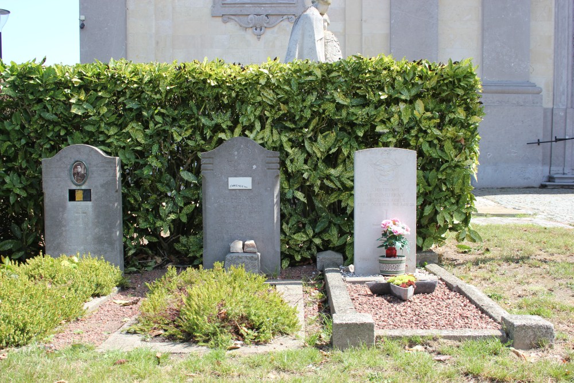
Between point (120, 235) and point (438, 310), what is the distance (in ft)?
12.9

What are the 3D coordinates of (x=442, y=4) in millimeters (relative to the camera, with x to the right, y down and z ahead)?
(4766, -5722, 15188)

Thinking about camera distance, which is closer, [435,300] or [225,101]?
[435,300]

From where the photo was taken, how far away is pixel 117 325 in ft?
15.2

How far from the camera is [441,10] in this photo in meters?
15.2

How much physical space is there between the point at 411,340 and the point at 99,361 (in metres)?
2.36

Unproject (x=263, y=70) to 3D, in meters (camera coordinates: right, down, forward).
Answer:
(-0.31, -1.60, 6.57)

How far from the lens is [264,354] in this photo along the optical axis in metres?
3.72

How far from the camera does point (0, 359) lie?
359 centimetres

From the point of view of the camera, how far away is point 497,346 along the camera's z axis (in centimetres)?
375

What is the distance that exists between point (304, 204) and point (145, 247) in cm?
241

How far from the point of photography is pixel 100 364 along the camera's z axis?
11.5ft

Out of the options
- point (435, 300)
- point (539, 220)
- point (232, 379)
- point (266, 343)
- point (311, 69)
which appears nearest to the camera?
point (232, 379)

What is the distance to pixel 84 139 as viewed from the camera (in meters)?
6.80

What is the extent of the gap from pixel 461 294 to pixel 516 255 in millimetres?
2357

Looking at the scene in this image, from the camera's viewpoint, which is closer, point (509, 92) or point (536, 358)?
point (536, 358)

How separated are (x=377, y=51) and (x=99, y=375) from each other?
13422mm

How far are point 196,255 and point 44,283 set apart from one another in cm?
237

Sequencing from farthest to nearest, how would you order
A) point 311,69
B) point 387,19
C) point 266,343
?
point 387,19
point 311,69
point 266,343

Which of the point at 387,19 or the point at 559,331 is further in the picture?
the point at 387,19

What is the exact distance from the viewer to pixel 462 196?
6.77m

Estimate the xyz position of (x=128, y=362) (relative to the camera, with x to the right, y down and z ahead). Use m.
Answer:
(-1.13, 1.22, 3.55)

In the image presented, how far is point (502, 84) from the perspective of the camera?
15008 mm
